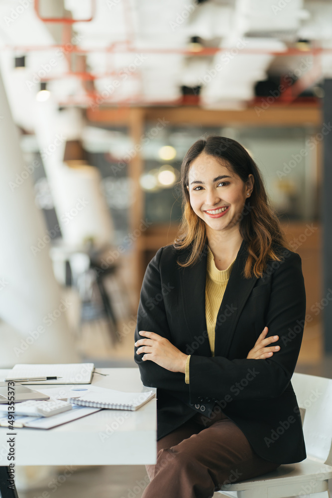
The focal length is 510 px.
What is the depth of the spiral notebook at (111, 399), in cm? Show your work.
Edge pixels: (69, 397), (147, 402)
True span across the view ≈ 23.9 cm
Span in pixels = √((147 - 69)² + (402 - 397)²) = 78 px
Distance = focal length × true span / span in pixels = 510 × 23.9 / 78 = 156.3 cm
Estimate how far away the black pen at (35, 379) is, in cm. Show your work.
Edge pixels: (4, 380), (59, 378)
True span across the view ≈ 20.0 cm
Span in pixels = √((59 - 4)² + (380 - 378)²) = 55 px
Distance = focal length × true span / span in pixels = 510 × 20.0 / 55 = 185.5 cm
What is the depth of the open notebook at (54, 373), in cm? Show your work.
Edge pixels: (3, 375), (92, 373)
True span across the view ≈ 33.6 cm
Span in pixels = √((92 - 3)² + (375 - 373)²) = 89 px
Distance = focal length × true span / span in pixels = 510 × 33.6 / 89 = 192.5 cm
